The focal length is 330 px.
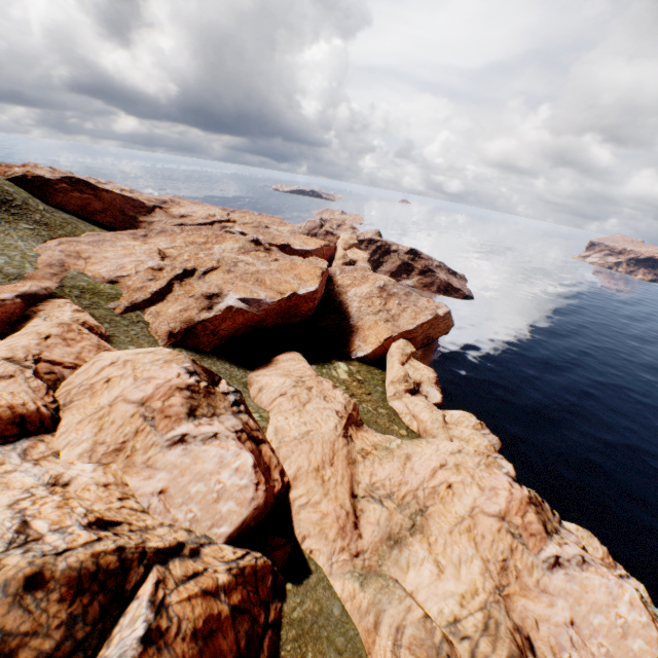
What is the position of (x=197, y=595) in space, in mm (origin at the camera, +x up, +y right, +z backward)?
(-10492, -5155, -12938)

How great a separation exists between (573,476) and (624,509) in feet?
16.7

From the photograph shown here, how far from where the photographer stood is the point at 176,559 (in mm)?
13867

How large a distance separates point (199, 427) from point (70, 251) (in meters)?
38.7

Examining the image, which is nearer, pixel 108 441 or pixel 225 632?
pixel 225 632

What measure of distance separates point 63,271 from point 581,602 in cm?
5567

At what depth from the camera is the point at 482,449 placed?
36.6 meters

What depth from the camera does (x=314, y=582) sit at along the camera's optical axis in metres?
18.9

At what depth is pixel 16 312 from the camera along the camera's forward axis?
28.6m

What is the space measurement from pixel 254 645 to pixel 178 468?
930cm

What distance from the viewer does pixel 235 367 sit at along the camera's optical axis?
1448 inches

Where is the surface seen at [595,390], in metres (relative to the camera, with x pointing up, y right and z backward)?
(-10.87, 47.41, -58.47)

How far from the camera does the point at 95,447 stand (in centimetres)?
1941

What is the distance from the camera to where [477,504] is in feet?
76.7

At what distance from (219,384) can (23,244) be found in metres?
37.1

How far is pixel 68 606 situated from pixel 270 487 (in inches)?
479

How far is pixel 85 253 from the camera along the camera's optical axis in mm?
44969

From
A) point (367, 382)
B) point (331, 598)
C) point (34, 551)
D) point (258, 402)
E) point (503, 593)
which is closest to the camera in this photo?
point (34, 551)

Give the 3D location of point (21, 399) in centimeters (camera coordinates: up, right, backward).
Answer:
(-422, -1846, -1972)

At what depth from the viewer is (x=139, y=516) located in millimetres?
16141

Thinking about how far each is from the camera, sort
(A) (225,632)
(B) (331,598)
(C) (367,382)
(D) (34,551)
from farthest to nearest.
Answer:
(C) (367,382) → (B) (331,598) → (A) (225,632) → (D) (34,551)

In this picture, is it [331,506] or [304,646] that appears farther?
[331,506]

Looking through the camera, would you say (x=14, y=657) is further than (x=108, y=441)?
No
